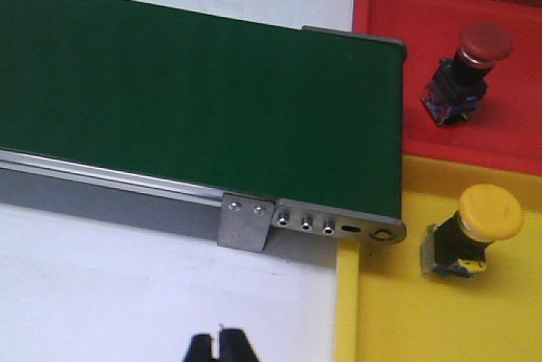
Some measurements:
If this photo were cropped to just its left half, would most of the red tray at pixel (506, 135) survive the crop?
No.

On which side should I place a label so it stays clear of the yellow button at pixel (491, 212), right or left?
Left.

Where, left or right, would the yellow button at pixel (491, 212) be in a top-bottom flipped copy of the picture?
Right.

